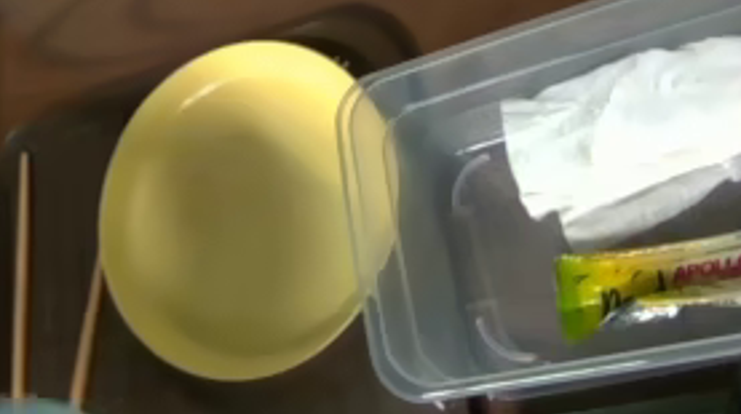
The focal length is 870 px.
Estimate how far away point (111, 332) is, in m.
0.513
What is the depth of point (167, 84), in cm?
52.5
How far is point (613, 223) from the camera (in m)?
0.384
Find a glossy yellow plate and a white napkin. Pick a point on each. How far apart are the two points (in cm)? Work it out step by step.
Glossy yellow plate: at (231, 281), depth ≈ 48.4 cm
White napkin: at (688, 118), depth ≈ 37.0 cm
Difference in the image plane ≈ 22.3 cm
Depth difference = 48.4 - 37.0 = 11.4 cm
Total distance = √(difference in the image plane² + depth difference²) = √(22.3² + 11.4²) = 25.0 cm
